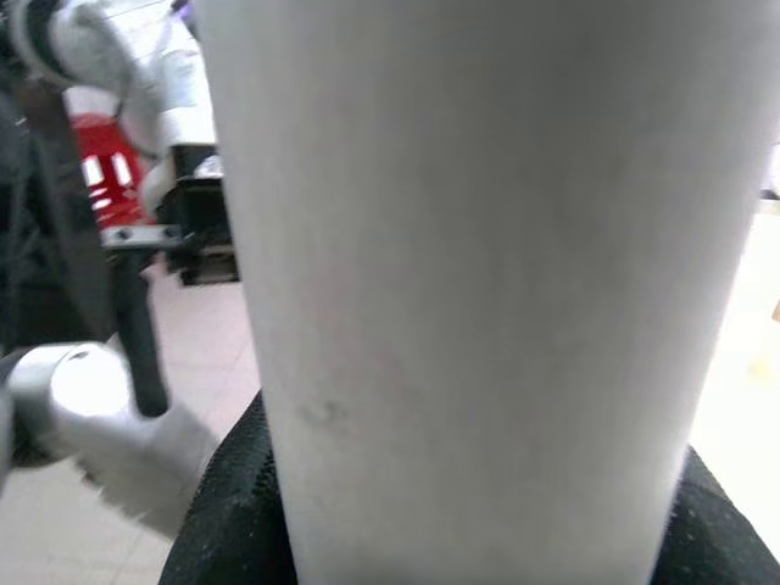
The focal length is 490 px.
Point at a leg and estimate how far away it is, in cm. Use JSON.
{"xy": [486, 245], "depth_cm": 4.2}
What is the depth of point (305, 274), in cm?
4.8
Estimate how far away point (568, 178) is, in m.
0.039
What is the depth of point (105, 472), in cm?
32.1
